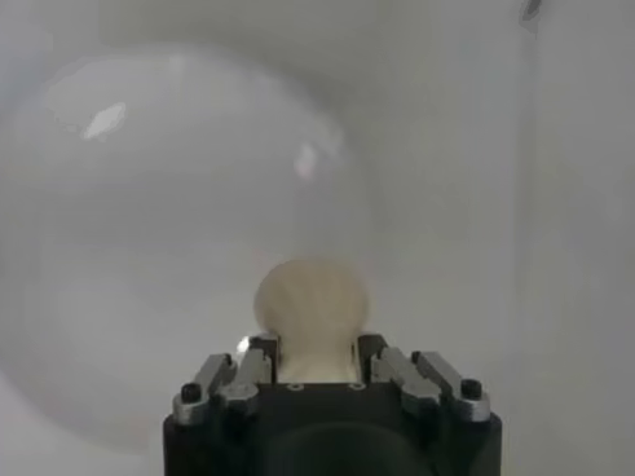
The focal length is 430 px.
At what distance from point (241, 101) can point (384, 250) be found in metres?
0.184

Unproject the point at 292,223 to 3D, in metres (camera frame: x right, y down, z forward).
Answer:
(-0.022, -0.013, 0.367)

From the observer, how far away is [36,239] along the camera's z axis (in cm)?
29.8

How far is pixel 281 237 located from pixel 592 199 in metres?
0.330

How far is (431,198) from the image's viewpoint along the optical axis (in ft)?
1.384

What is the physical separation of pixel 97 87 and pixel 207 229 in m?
0.132

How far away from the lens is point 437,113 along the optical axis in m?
0.422

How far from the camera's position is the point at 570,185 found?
1.494ft

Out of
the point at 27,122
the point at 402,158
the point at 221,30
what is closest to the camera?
the point at 27,122

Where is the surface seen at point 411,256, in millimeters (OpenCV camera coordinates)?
(90, 18, 415)

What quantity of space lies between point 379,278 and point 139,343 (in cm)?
21.7

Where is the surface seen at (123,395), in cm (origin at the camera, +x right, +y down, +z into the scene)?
(-15.3, 12.4, 32.4)

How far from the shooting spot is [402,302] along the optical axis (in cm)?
41.3

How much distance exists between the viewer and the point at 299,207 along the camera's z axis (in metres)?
0.368

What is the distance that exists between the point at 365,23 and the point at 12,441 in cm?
44.7

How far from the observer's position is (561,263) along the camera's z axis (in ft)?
1.495

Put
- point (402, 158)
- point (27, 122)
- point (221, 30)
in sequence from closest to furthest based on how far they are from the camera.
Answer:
point (27, 122) → point (221, 30) → point (402, 158)

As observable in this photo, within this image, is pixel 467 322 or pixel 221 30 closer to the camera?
pixel 221 30

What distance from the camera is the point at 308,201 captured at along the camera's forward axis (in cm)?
37.1

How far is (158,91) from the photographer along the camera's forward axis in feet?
1.055

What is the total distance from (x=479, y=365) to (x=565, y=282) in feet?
0.409

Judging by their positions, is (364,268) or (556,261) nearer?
(364,268)

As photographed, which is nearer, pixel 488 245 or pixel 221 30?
pixel 221 30
